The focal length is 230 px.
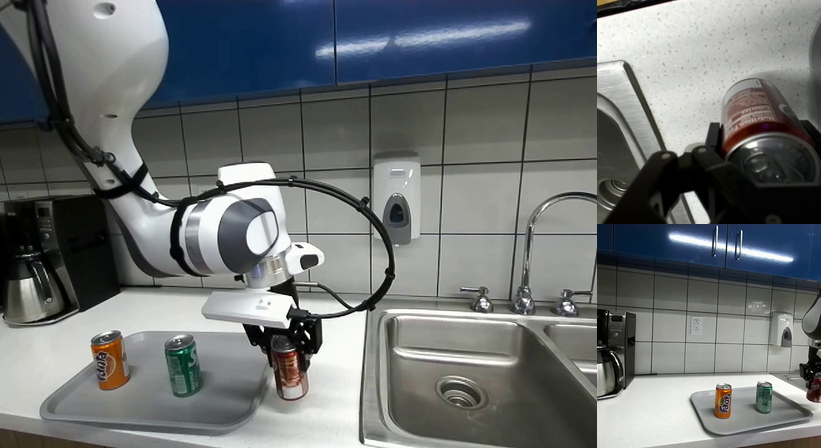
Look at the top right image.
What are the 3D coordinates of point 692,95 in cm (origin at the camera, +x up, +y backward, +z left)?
(1.8, -25.4, 1.8)

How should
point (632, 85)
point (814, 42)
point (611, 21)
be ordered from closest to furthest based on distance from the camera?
1. point (814, 42)
2. point (611, 21)
3. point (632, 85)

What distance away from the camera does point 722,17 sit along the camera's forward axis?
0.696ft

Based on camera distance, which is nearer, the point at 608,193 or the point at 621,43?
the point at 621,43

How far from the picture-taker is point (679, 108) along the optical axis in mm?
264

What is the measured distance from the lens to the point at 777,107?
148 mm

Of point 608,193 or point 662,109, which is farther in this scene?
point 608,193

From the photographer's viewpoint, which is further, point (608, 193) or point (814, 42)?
point (608, 193)

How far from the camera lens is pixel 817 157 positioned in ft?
0.419

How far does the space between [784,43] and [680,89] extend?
119 mm

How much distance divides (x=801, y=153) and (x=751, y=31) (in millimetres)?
135

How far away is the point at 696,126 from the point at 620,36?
5.01 inches

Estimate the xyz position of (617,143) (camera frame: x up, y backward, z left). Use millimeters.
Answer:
(-63, -463, 183)

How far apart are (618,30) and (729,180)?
0.659 feet

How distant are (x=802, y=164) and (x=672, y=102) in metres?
0.167

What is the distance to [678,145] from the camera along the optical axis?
0.950 ft

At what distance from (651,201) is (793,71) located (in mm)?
193

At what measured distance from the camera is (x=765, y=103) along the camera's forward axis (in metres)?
0.151

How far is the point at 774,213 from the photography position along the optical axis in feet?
0.233

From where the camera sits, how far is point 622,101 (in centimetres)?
26.3

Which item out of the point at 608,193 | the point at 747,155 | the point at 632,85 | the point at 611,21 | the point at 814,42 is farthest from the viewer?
the point at 608,193

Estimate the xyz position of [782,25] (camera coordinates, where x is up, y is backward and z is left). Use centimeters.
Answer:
(8.1, -21.0, -6.9)

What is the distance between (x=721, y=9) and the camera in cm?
20.9
